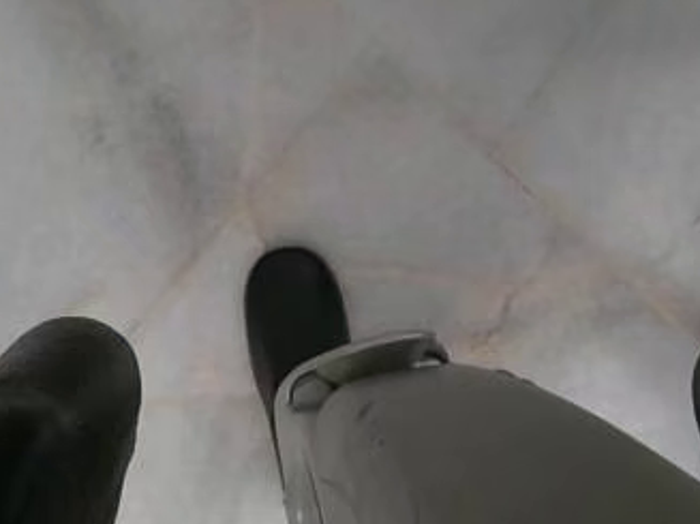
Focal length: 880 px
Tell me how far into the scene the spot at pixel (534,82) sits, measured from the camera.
59.5cm
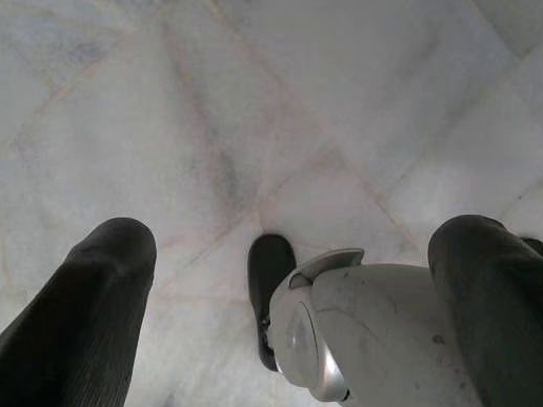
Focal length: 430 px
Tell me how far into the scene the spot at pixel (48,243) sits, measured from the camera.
58.8cm
